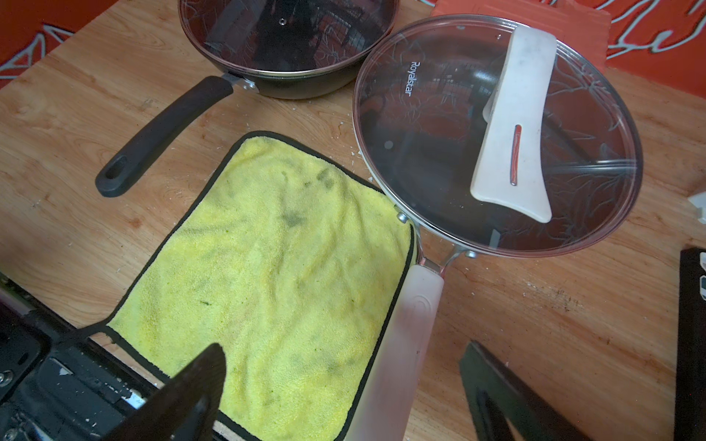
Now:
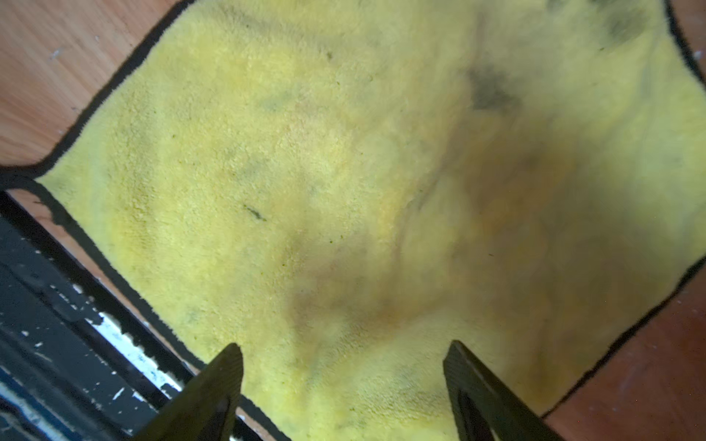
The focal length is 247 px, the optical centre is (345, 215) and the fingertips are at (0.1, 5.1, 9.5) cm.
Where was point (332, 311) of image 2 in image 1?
[249, 336]
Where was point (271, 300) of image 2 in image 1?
[218, 342]
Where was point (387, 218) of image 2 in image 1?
[263, 281]
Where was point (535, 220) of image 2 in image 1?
[331, 259]
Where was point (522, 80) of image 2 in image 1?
[305, 211]
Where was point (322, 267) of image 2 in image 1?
[240, 316]
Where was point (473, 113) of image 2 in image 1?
[289, 229]
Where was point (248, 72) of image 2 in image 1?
[196, 248]
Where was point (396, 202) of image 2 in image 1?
[264, 273]
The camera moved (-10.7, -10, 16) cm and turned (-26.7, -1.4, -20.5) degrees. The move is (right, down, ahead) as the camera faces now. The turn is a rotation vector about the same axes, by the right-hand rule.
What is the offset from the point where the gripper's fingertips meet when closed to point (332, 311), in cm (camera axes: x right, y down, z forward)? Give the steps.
In image 1: (249, 336)
Lens distortion: small
Without the rotation = (249, 336) rotated by (26.7, 1.4, 20.5) degrees = (249, 178)
Parallax in y = 178 - 311 = -133 px
Pixels from centre = 178 - 215 = -37 px
Depth = (focal length * move down - pixels from centre * move ahead) / parallax = (247 * (-10) - (-37) * 16) / (-133) = (-2470 - (-592)) / (-133) = -1878 / (-133) = 14.1 cm
Right of the camera ≈ -0.7 cm
Down from the camera ≈ 5.2 cm
Offset = (right, down, depth) - fingertips = (-0.7, 5.2, 14.1) - (0.1, 5.1, 9.5) = (-0.8, 0.1, 4.6) cm
Between the fingers? no
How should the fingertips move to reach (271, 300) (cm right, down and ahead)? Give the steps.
In image 1: (218, 342)
Lens distortion: small
Without the rotation = (218, 342) rotated by (26.7, 1.4, 20.5) degrees = (221, 173)
Parallax in y = 173 - 300 = -127 px
Pixels from centre = 173 - 215 = -42 px
Depth = (focal length * move down - pixels from centre * move ahead) / parallax = (247 * (-10) - (-42) * 16) / (-127) = (-2470 - (-672)) / (-127) = -1798 / (-127) = 14.2 cm
Right of the camera ≈ -4.2 cm
Down from the camera ≈ 4.6 cm
Offset = (right, down, depth) - fingertips = (-4.2, 4.6, 14.2) - (0.1, 5.1, 9.5) = (-4.3, -0.5, 4.7) cm
Between the fingers? no
